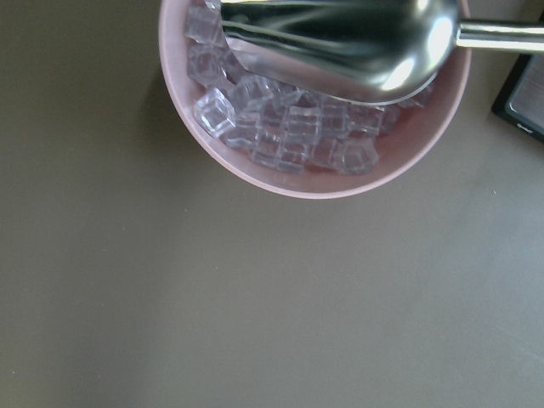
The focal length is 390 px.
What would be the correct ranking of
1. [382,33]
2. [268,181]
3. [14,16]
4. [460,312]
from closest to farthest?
1. [382,33]
2. [268,181]
3. [14,16]
4. [460,312]

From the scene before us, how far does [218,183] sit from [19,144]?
16.2 cm

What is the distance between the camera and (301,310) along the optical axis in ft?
1.17

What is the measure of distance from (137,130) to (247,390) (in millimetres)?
249

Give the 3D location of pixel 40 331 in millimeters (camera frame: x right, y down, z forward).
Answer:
(-196, 108, 330)

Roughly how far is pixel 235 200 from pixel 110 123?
121 mm

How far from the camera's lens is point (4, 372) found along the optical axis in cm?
32.9

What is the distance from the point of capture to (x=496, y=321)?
379 millimetres

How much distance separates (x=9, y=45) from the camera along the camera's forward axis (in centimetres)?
31.2

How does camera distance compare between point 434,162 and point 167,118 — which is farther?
point 434,162

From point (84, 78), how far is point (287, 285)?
244mm

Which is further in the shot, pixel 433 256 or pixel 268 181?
pixel 433 256

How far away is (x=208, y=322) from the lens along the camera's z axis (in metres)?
0.35

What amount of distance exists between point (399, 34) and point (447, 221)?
223mm

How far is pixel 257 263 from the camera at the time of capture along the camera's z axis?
0.35 meters

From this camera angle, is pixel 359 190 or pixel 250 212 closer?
pixel 359 190

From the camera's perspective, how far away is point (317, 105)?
29.6 centimetres

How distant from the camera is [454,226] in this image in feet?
1.20

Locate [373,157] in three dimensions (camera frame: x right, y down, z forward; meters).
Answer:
(0.074, -0.033, 0.291)

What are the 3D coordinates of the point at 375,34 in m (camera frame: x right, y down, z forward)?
(0.050, -0.083, 0.194)

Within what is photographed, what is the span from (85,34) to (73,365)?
27.7 cm

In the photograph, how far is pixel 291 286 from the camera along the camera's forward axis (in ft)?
1.16

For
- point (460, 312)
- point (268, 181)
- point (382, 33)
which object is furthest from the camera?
point (460, 312)
